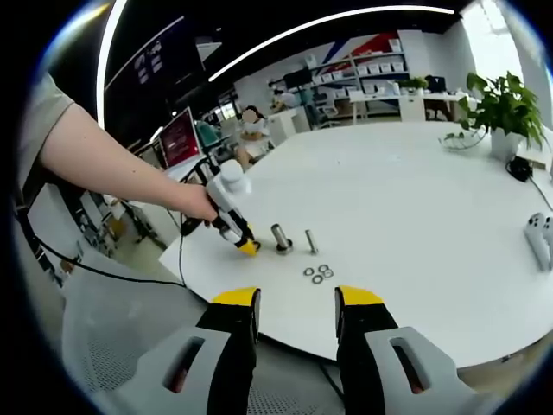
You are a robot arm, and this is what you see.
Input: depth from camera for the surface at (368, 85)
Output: It's 394.2 centimetres away.
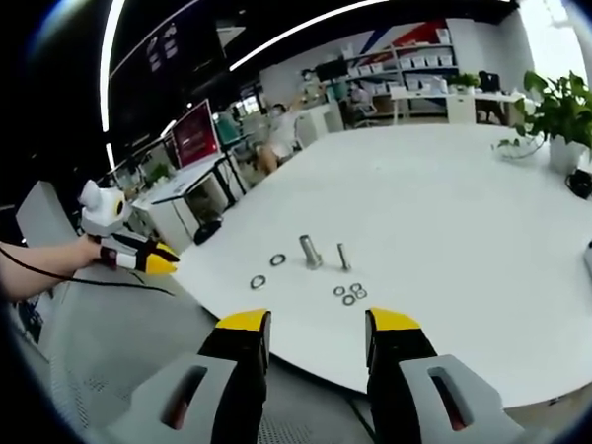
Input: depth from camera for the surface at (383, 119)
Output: It's 429.2 centimetres away.
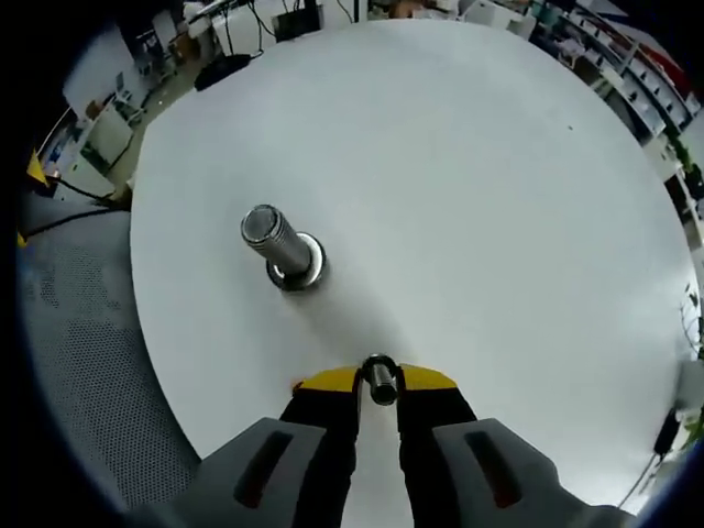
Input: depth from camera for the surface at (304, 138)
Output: It's 18.0 centimetres away.
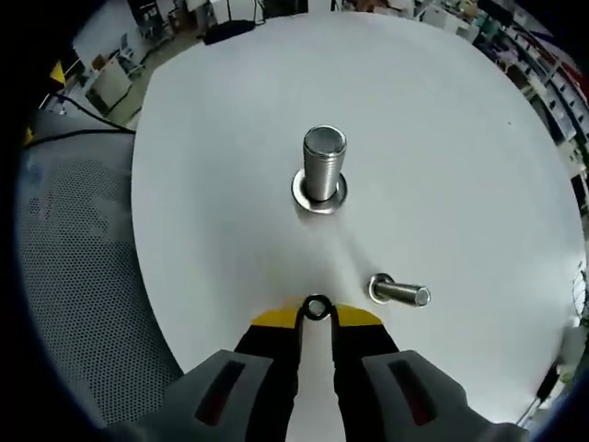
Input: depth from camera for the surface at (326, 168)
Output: It's 8.4 centimetres away.
